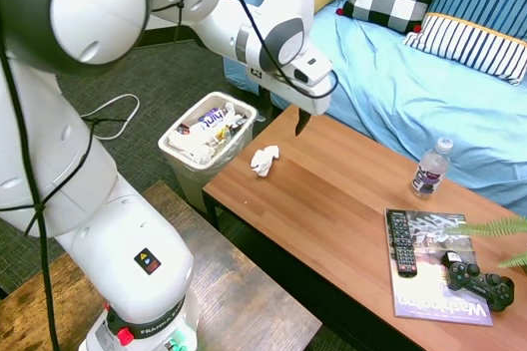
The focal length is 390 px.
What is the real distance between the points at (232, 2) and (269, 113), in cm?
31.4
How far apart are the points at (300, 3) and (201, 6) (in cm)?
26.1
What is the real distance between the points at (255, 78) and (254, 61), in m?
0.219
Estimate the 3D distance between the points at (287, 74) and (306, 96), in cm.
6.0
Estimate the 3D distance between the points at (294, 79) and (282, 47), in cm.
13.1
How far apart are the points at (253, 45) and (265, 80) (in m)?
0.216
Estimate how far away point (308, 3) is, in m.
0.649
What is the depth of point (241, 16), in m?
0.614
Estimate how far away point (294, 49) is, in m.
0.640
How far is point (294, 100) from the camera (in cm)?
78.2
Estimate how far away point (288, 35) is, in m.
0.604
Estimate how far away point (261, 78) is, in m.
0.821
